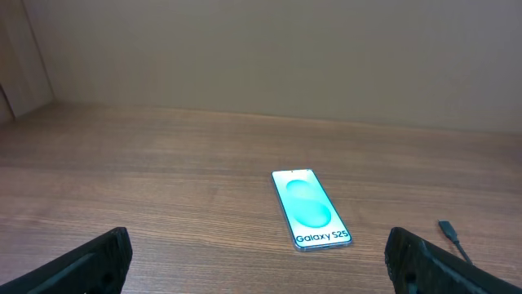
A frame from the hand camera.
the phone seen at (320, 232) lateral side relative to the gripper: right
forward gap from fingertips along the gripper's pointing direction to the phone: 0.171 metres
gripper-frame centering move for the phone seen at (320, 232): 0.071 metres right; 0.160 metres down
